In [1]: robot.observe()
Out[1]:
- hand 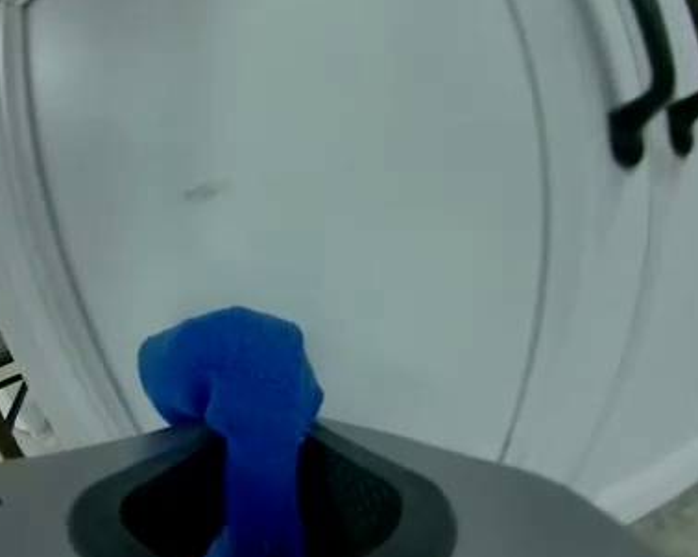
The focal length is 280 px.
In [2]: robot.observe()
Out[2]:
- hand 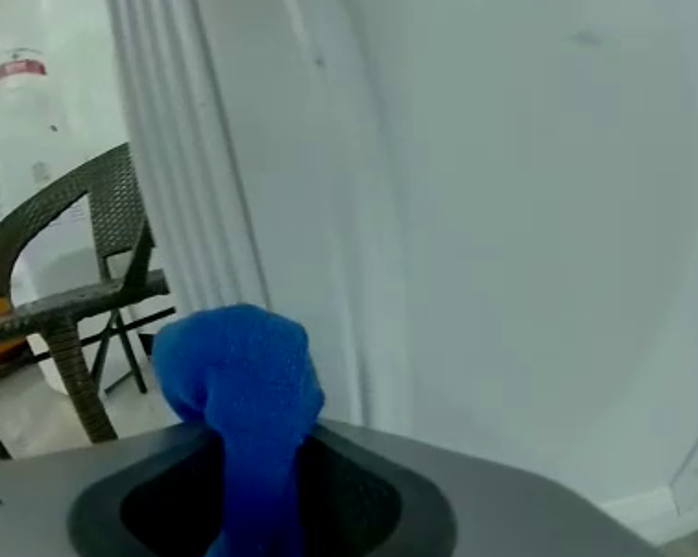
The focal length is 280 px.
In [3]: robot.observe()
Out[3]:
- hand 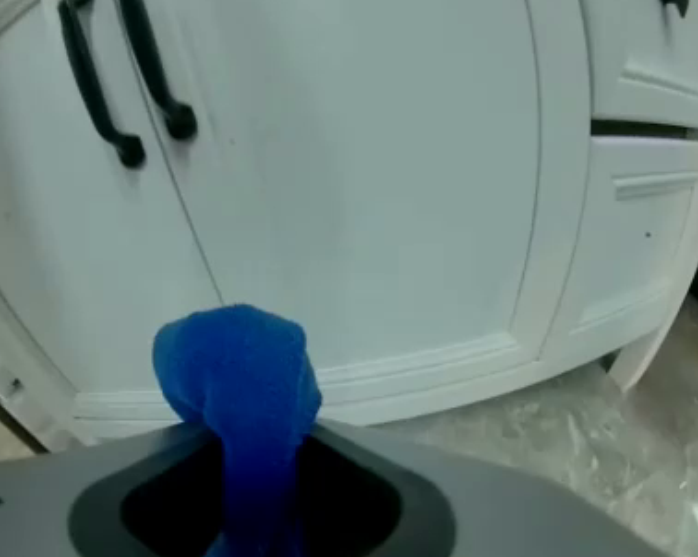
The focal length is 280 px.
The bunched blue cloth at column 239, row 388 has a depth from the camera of 79 millimeters.
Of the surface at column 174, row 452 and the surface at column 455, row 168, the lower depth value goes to the surface at column 174, row 452.
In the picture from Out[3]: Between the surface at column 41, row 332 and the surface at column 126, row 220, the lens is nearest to the surface at column 126, row 220.
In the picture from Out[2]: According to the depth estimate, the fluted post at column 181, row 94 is 82 millimeters from the camera.
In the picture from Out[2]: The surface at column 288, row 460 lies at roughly 77 millimeters from the camera.
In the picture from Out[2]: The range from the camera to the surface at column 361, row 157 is 87 millimeters.
